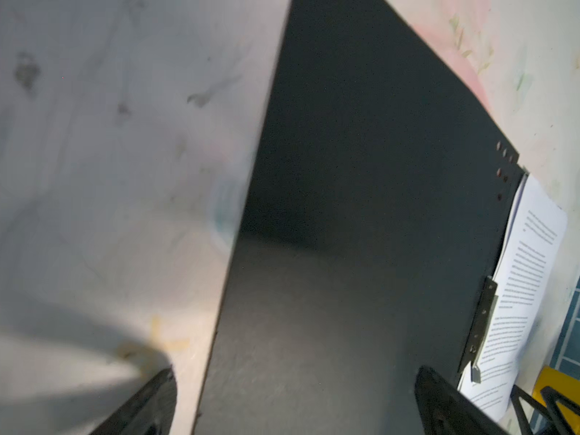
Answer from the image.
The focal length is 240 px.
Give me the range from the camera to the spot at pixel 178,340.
I'd estimate 0.093 m.
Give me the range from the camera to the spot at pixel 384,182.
I'd estimate 0.139 m.
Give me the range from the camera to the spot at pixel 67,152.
I'd estimate 0.073 m.
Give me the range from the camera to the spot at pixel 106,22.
I'd estimate 0.074 m.
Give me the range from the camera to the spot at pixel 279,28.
I'd estimate 0.100 m.
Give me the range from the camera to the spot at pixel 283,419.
I'd estimate 0.126 m.
